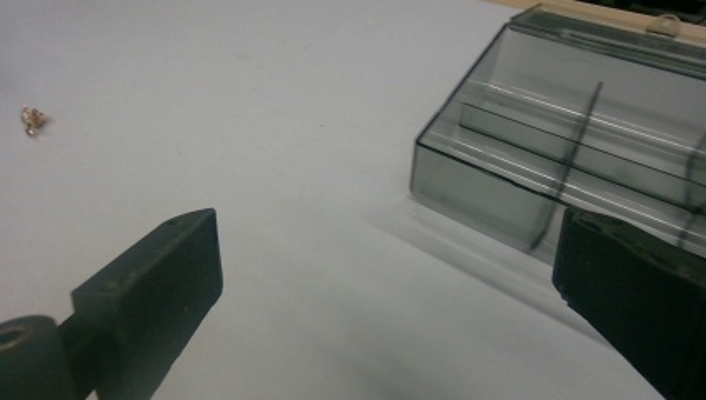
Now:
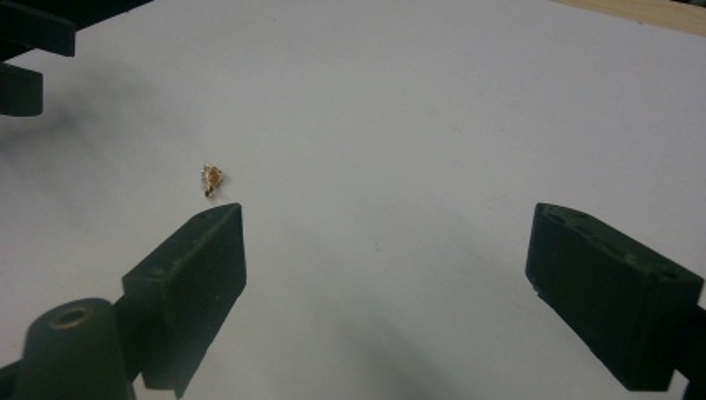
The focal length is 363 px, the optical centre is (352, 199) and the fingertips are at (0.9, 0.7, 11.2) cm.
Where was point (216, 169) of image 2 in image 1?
[36, 111]
